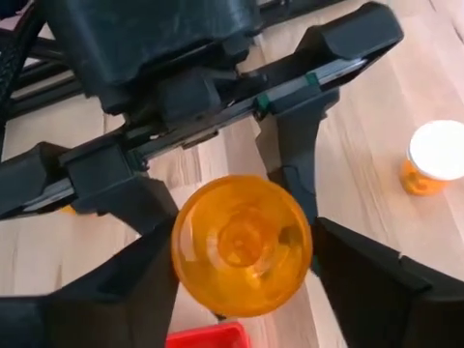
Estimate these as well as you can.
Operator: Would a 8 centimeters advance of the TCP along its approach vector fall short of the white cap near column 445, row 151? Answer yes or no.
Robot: Yes.
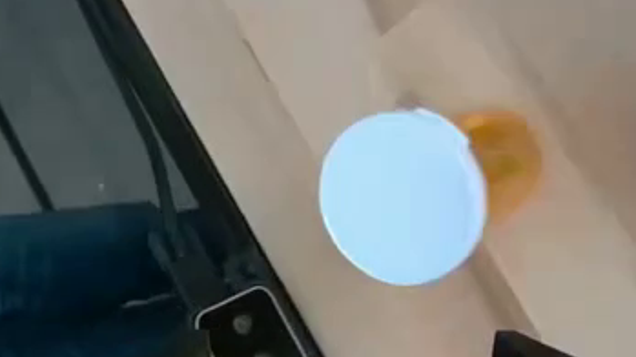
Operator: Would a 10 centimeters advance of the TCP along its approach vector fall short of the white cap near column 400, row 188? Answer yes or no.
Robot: No.
